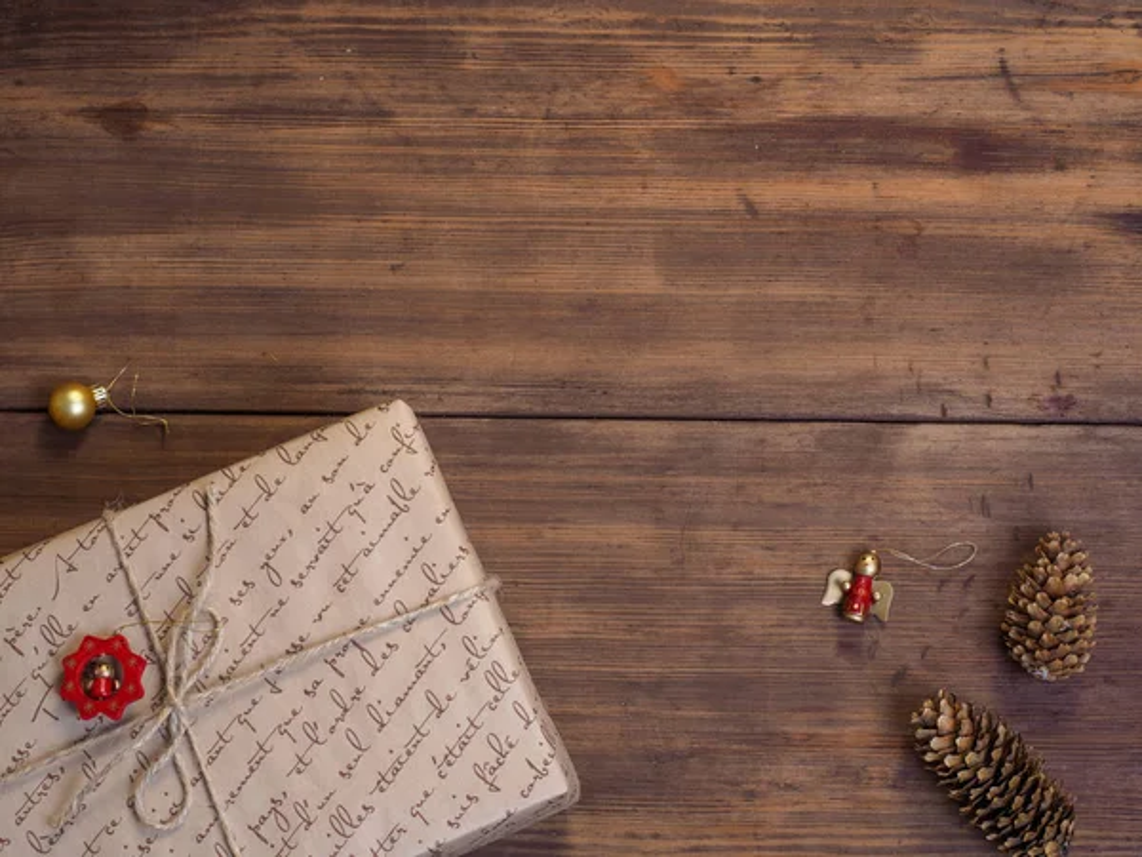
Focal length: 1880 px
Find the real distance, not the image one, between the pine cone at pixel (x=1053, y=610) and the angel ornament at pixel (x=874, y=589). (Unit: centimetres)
7.7 cm
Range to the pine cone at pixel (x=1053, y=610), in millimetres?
814 mm
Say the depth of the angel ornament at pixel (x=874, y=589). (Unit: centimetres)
83.1 cm
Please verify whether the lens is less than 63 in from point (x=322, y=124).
Yes
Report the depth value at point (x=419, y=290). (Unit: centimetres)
84.6 cm
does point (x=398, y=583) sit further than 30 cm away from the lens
Yes
